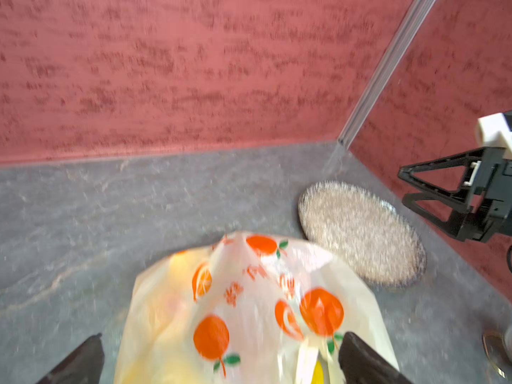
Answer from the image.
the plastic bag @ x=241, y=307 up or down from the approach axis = down
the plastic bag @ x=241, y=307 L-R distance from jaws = 23 millimetres to the right
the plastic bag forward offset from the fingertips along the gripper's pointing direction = 127 millimetres
